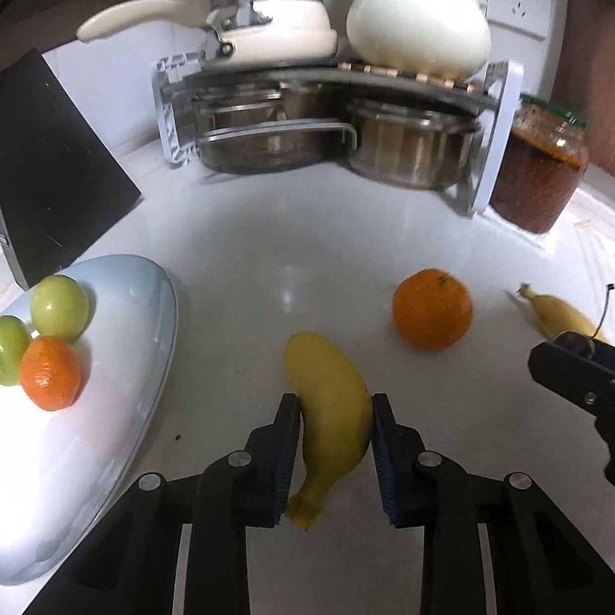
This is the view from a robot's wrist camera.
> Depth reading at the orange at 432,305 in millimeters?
about 155 millimetres
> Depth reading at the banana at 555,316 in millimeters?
about 171 millimetres
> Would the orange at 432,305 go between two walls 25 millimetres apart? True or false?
false
